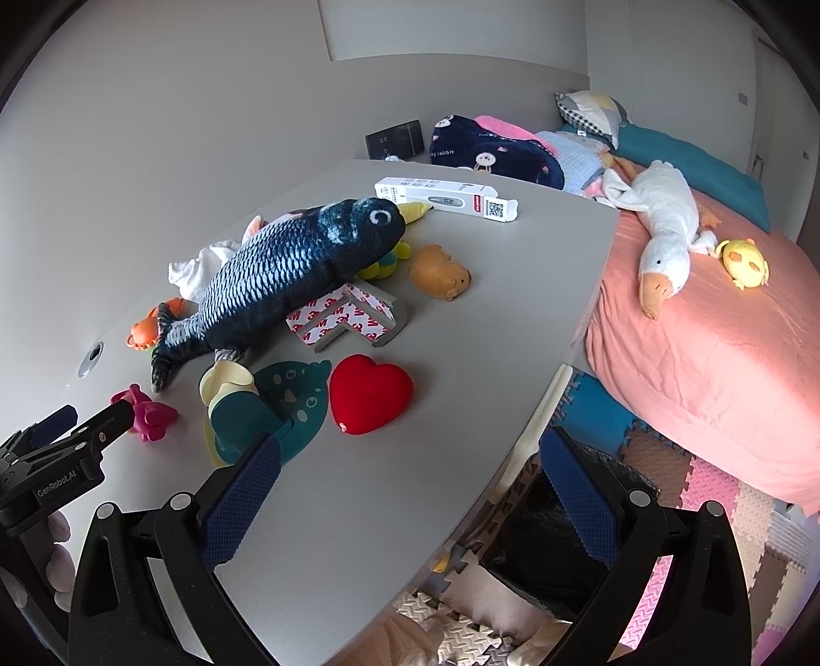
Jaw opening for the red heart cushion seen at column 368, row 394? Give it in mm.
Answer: I'd estimate 44 millimetres.
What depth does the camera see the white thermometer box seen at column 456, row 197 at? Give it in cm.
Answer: About 30.9 centimetres.
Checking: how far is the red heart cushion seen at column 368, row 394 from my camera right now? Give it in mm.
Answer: Roughly 165 millimetres.
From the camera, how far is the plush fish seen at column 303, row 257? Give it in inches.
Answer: 6.7 inches, roughly.
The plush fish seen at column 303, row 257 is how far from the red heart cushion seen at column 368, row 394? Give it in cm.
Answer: Just about 8.7 centimetres.
